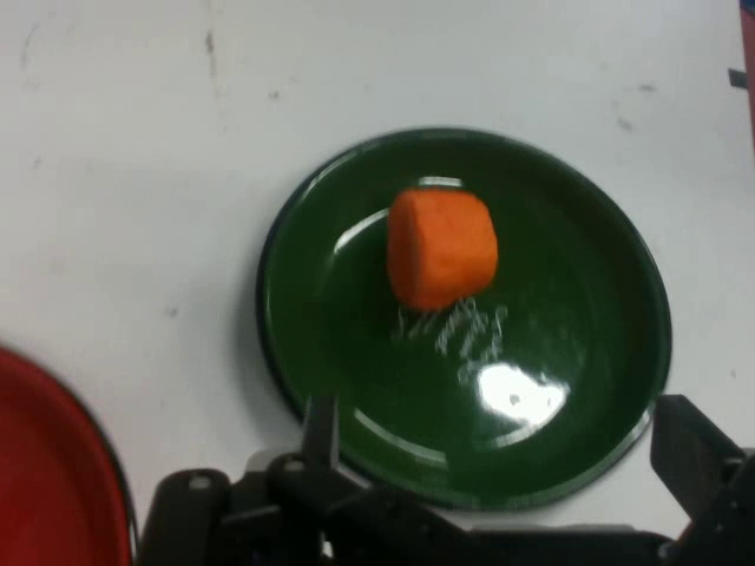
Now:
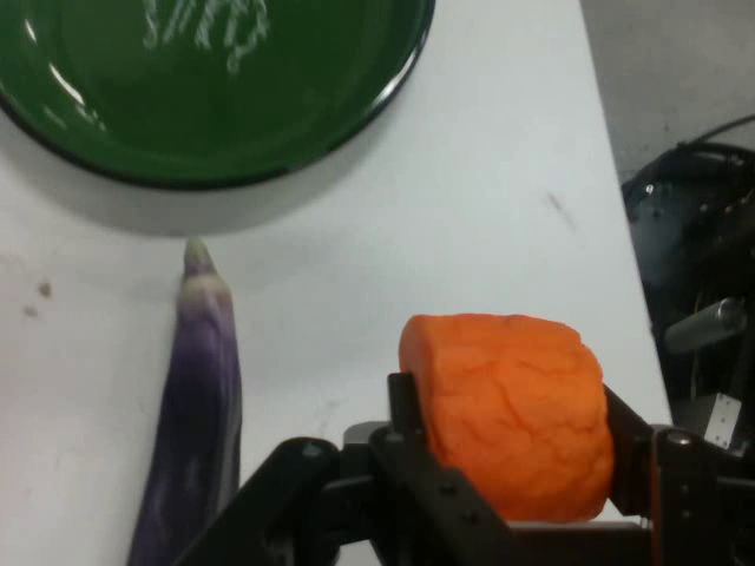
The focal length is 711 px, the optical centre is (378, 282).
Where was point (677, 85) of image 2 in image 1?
out of view
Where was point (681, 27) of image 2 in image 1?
out of view
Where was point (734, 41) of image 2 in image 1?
out of view
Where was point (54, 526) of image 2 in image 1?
out of view
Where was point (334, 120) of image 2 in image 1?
[548, 460]
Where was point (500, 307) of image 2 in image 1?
out of view
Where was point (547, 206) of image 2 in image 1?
out of view
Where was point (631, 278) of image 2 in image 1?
out of view
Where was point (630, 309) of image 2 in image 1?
out of view
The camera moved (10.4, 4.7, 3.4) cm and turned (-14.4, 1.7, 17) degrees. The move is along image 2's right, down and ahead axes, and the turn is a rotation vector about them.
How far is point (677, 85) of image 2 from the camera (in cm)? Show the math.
Same point in image 1: out of view, so can't triangulate
Depth ≈ 117.2 cm
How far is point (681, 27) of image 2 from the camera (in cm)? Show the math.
Same point in image 1: out of view, so can't triangulate
Depth ≈ 120.1 cm
